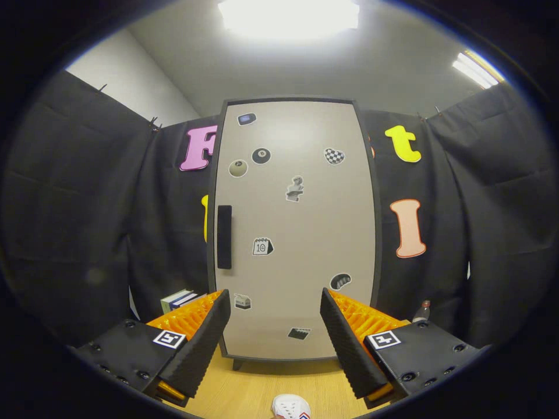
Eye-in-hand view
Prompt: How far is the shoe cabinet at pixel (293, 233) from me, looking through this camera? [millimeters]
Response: roughly 385 mm

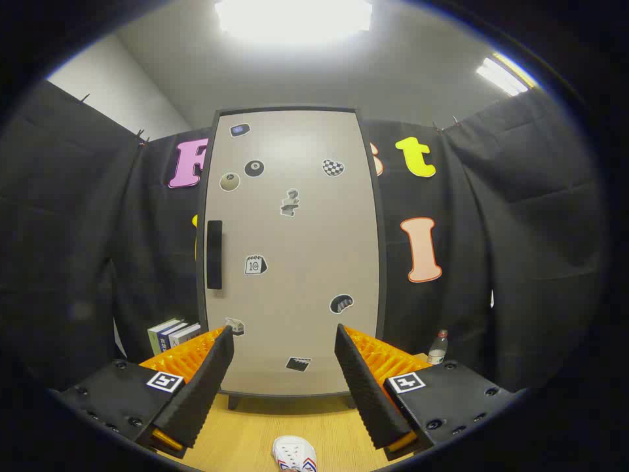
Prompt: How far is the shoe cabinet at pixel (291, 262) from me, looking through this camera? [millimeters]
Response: roughly 398 mm

